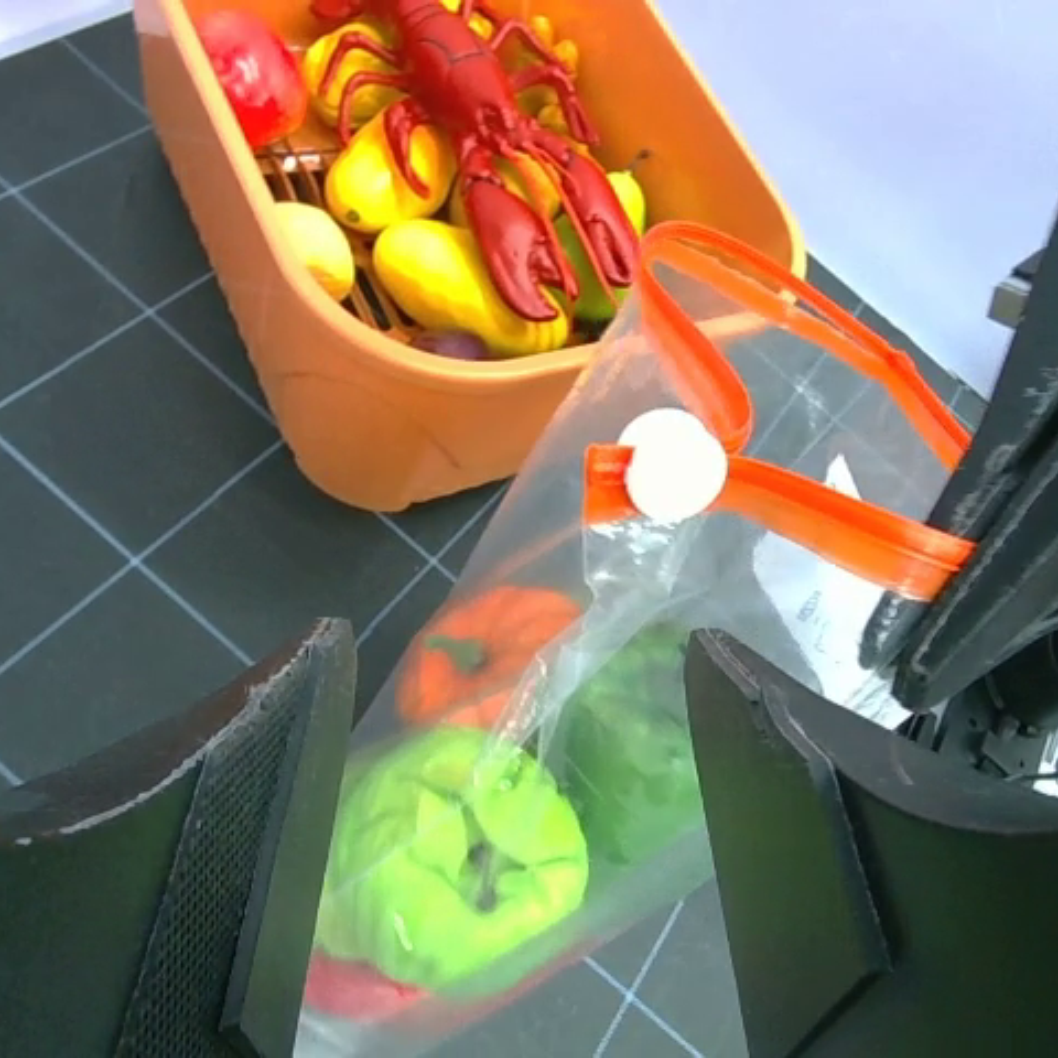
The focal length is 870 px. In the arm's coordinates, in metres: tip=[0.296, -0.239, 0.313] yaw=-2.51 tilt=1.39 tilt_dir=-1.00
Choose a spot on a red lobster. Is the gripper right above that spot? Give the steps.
Red lobster: at (459, 89)
Where the gripper would land: (316, 868)
Error right in the image ≈ 0.019 m
Error up in the image ≈ 0.391 m
Image right, in the arm's axes = (cos(yaw), sin(yaw)) = (cos(-2.51), sin(-2.51)) = (-0.807, -0.590)
Image up, in the arm's axes = (-sin(yaw), cos(yaw)) = (0.590, -0.807)
Move = error right × image right + error up × image up = 0.019 × (-0.807, -0.590) + 0.391 × (0.590, -0.807) = (0.215, -0.327) m
New position = tip + move = (0.296, -0.239) + (0.215, -0.327) = (0.511, -0.566) m
Length of the move = √(0.215² + (-0.327)²) = 0.391 m
Lined up (within 0.02 m)? 0.391 ≥ 0.02, so no
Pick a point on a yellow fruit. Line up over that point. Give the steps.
Yellow fruit: at (371, 197)
Where the gripper would land: (316, 868)
Error right in the image ≈ -0.017 m, after correcting for the viewing angle (in raw pixels, the point is right of the landing spot)
Error up in the image ≈ 0.352 m
Image right, in the arm's axes = (cos(yaw), sin(yaw)) = (cos(-2.51), sin(-2.51)) = (-0.807, -0.590)
Image up, in the arm's axes = (-sin(yaw), cos(yaw)) = (0.590, -0.807)
Move = error right × image right + error up × image up = -0.017 × (-0.807, -0.590) + 0.352 × (0.590, -0.807) = (0.221, -0.274) m
New position = tip + move = (0.296, -0.239) + (0.221, -0.274) = (0.517, -0.513) m
Length of the move = √(0.221² + (-0.274)²) = 0.352 m
Lined up already (within 0.02 m)? 0.352 ≥ 0.02, so no
